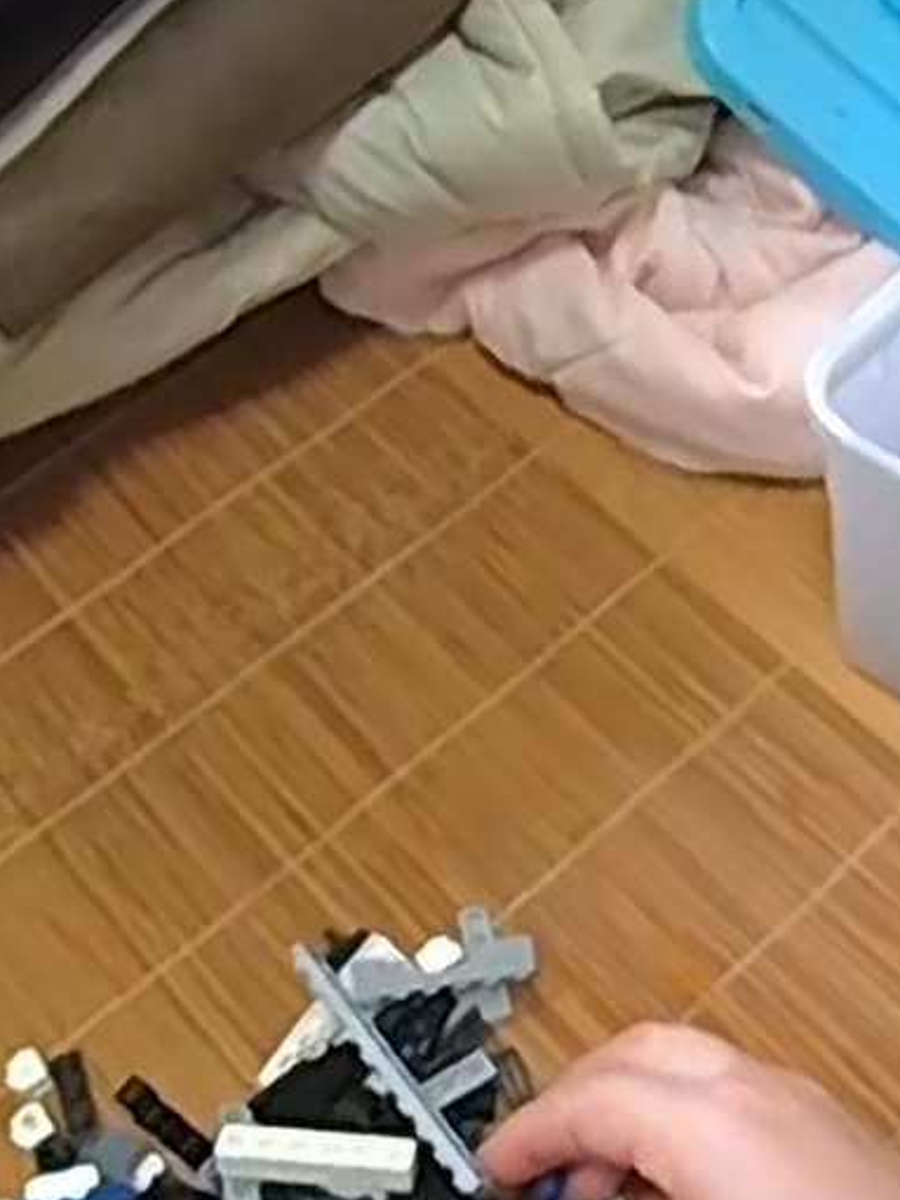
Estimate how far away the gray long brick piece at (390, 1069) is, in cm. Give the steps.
Edge pixels: (295, 948), (480, 1192)
Physical span ≈ 7.6 cm
Apparent span = √((480 - 295)² + (1192 - 948)²) = 306 px
Focal length ≈ 1710 px
Distance from the camera = focal length × physical span / apparent span = 1710 × 7.6 / 306 = 42.5 cm
